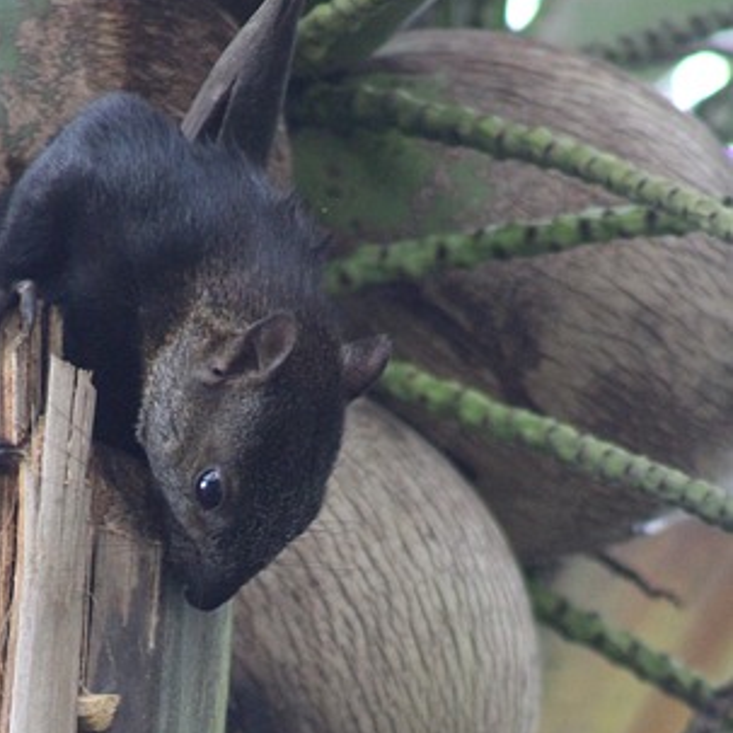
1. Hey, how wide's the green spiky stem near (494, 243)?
7 mm.
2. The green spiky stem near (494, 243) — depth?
902 mm.
